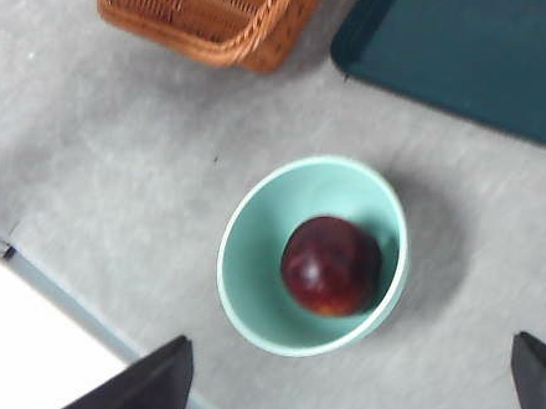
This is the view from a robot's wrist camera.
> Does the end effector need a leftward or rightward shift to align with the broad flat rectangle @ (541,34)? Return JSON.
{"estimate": "right"}
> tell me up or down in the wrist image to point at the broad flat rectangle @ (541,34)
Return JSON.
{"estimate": "up"}
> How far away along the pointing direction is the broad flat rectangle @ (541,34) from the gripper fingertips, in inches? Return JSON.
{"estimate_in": 11.3}
